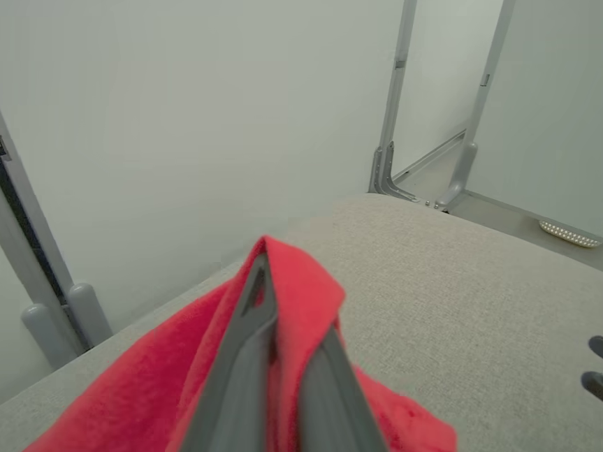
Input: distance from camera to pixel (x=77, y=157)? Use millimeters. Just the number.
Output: 377
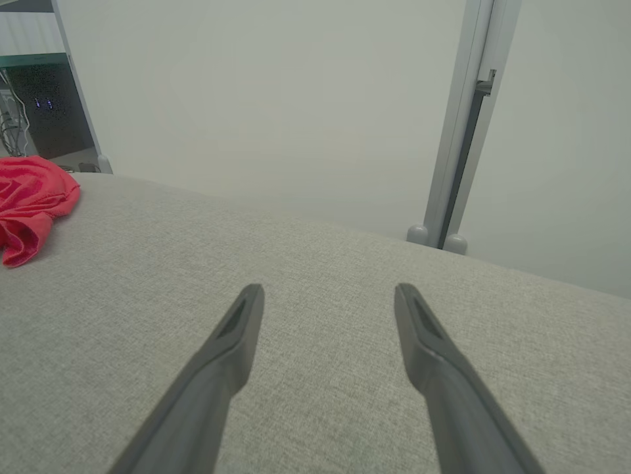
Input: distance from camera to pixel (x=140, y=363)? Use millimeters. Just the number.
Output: 163
